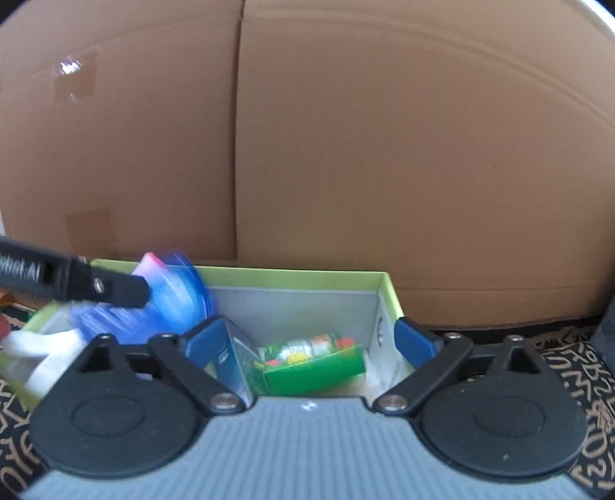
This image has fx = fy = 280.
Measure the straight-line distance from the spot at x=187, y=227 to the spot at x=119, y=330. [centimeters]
10.9 cm.
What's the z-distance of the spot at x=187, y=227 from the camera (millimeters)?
229 mm.
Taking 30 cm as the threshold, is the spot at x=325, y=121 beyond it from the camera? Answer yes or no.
No.
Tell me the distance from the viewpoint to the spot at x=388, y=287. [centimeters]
20.5 cm.
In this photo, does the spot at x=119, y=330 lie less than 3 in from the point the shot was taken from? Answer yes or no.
No.
